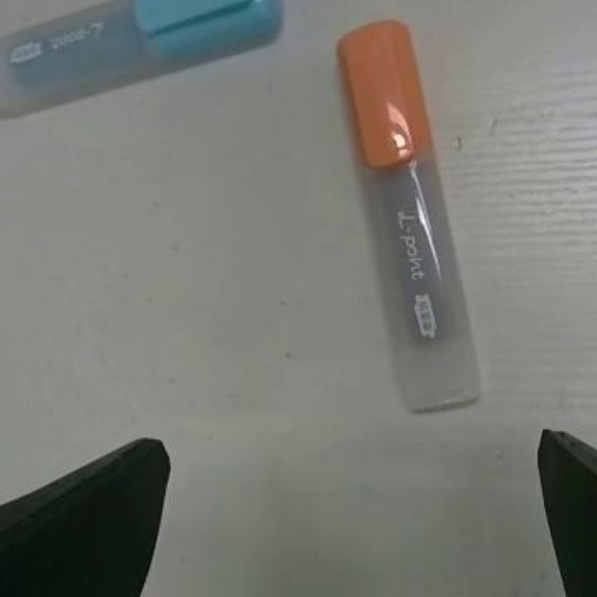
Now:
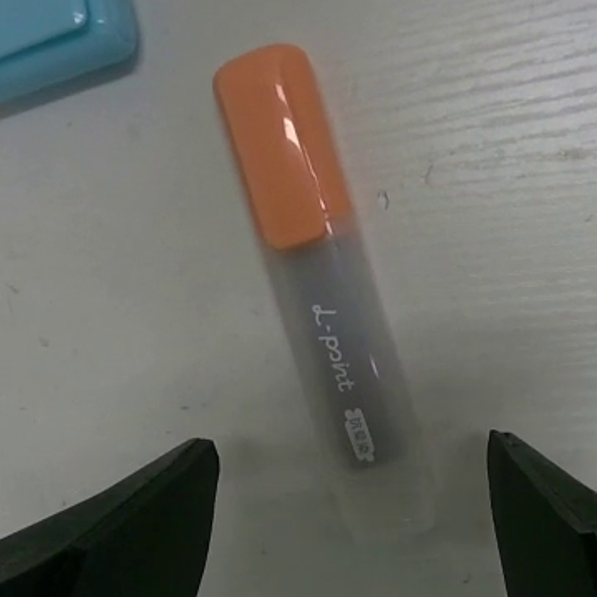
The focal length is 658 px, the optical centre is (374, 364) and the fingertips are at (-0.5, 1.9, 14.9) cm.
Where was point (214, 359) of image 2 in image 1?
[311, 265]
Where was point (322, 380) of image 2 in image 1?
[399, 272]
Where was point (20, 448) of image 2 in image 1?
[143, 334]
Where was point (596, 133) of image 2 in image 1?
out of view
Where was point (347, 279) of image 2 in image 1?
[425, 197]
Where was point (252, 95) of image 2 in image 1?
[367, 54]
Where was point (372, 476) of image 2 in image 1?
[432, 352]
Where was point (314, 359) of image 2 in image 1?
[394, 255]
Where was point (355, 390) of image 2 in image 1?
[425, 280]
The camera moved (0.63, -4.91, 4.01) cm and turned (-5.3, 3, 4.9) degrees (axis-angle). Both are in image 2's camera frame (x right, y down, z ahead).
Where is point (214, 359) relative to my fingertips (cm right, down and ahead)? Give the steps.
Same point in image 1: (311, 265)
Lens distortion: small
With the camera's turn undone = (311, 265) rotated by (5.3, -3, -4.9) degrees = (263, 208)
Disparity in y = 208 - 359 = -151 px
Pixels from centre = 208 - 364 = -156 px
Depth = (focal length · move down - pixels from centre · move ahead) / disparity = (658 · (-4.91) - (-156) · 4.01) / (-151) = (-3230.78 - (-625.56)) / (-151) = -2605.22 / (-151) = 17.3 cm
Right of the camera = (x - centre x) · depth / focal length = (214 - 374) · 17.3 / 658 = -4.2 cm
Down from the camera = (y - centre y) · depth / focal length = (359 - 364) · 17.3 / 658 = -0.1 cm
Offset = (right, down, depth) - fingertips = (-4.2, -0.1, 17.3) - (-0.5, 1.9, 14.9) = (-3.7, -2.0, 2.4) cm
Is that point where the fingertips would close? no
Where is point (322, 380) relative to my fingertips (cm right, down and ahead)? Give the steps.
Same point in image 1: (399, 272)
Lens distortion: small
With the camera's turn undone = (399, 272) rotated by (5.3, -3, -4.9) degrees = (354, 209)
Disparity in y = 209 - 380 = -171 px
Pixels from centre = 209 - 364 = -155 px
Depth = (focal length · move down - pixels from centre · move ahead) / disparity = (658 · (-4.91) - (-155) · 4.01) / (-171) = (-3230.78 - (-621.55)) / (-171) = -2609.23 / (-171) = 15.3 cm
Right of the camera = (x - centre x) · depth / focal length = (322 - 374) · 15.3 / 658 = -1.2 cm
Down from the camera = (y - centre y) · depth / focal length = (380 - 364) · 15.3 / 658 = 0.4 cm
Offset = (right, down, depth) - fingertips = (-1.2, 0.4, 15.3) - (-0.5, 1.9, 14.9) = (-0.7, -1.5, 0.4) cm
Is that point where the fingertips would close? maybe
